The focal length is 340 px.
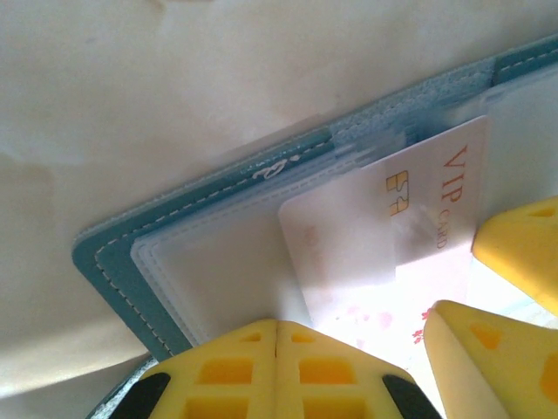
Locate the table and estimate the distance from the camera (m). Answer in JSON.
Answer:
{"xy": [175, 71], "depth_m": 0.059}

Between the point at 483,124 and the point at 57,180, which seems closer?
the point at 57,180

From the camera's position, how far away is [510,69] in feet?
0.273

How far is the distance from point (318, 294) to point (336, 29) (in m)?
0.063

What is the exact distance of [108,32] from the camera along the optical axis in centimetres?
5.3

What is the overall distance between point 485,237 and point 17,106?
115mm

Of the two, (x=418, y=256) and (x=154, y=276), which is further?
(x=418, y=256)

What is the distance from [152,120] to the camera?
0.202ft

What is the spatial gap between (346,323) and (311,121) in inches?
2.43

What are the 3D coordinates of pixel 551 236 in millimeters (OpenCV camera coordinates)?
(71, 6, 86)

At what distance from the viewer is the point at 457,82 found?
80mm

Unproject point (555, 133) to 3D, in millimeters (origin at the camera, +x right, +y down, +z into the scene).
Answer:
(81, -23, 98)

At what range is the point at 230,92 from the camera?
64mm

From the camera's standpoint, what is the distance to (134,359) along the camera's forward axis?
0.089 metres

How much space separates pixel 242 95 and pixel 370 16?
30 mm

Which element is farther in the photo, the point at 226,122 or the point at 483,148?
the point at 483,148

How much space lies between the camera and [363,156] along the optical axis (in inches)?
3.07

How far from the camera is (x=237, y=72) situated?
6.3 cm
